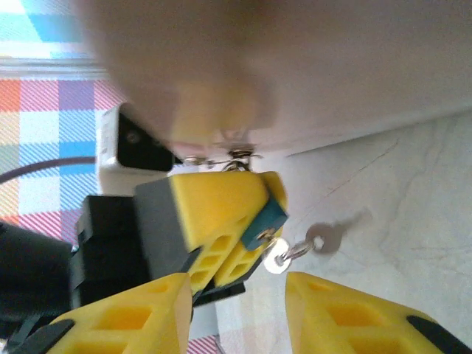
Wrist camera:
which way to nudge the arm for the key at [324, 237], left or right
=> right
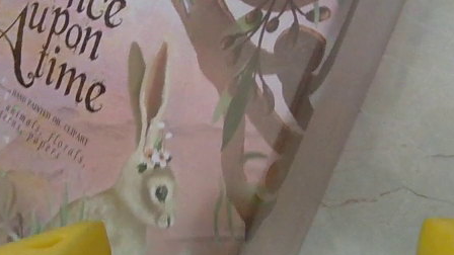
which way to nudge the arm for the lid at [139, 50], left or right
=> left
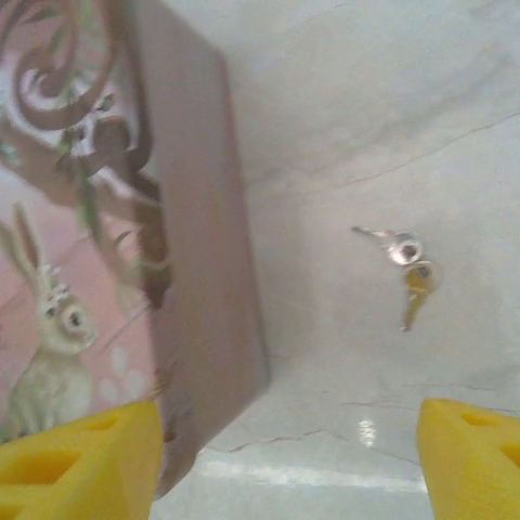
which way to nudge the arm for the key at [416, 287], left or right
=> right
